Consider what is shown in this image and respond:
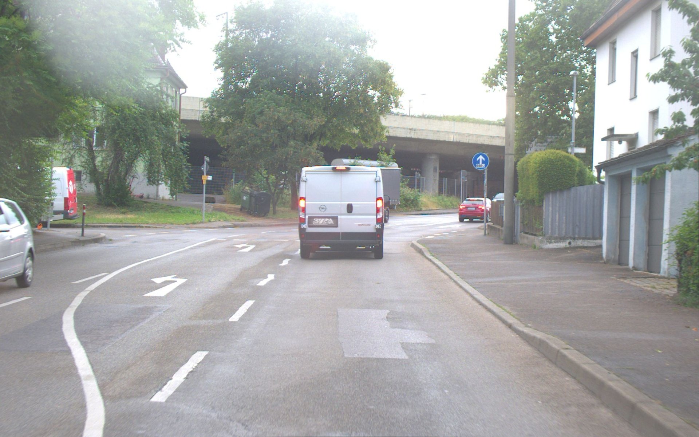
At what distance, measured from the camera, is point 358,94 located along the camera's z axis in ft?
246

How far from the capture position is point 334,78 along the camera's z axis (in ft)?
246

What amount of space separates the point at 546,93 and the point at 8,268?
45509 mm

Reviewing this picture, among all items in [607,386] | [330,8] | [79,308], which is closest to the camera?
[607,386]

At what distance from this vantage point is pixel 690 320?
50.2 feet

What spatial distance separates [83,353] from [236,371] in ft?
6.03

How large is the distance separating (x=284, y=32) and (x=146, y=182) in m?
12.9

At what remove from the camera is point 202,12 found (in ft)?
103

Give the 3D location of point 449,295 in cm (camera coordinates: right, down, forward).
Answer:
(160, 127, 1954)

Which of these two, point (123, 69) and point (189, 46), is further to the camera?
point (189, 46)

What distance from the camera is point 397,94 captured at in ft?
256

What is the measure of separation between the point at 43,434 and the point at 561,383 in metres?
4.35

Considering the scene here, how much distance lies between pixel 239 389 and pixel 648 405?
10.9 ft

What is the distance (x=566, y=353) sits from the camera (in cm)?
1154

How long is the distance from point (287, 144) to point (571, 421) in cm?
6483

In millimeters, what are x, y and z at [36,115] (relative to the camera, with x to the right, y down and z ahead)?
(-8324, -2638, 33478)

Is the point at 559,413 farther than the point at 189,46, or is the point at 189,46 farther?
the point at 189,46

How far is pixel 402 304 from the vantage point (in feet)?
58.2

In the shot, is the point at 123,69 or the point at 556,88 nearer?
the point at 123,69

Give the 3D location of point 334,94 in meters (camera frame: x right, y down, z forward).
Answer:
(-0.76, -7.30, 76.52)

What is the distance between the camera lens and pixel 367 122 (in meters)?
77.3

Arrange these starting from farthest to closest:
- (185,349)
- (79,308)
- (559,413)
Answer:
1. (79,308)
2. (185,349)
3. (559,413)

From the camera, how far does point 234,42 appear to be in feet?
247
